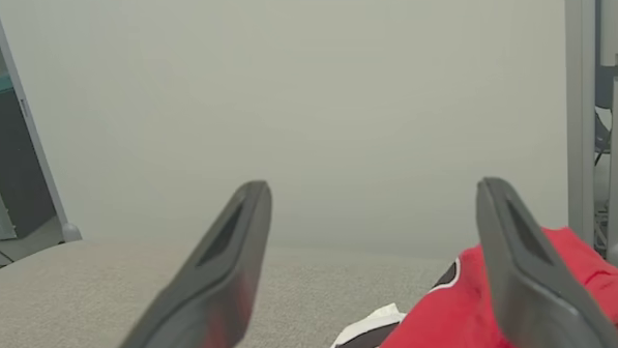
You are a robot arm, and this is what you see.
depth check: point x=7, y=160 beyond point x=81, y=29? Yes.
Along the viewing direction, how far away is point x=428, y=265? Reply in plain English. 47.1 cm.
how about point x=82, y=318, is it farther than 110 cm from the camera No.
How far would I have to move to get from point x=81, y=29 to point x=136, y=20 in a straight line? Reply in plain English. About 11.8 cm apart.
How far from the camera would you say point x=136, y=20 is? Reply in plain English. Looks like 82.2 cm.
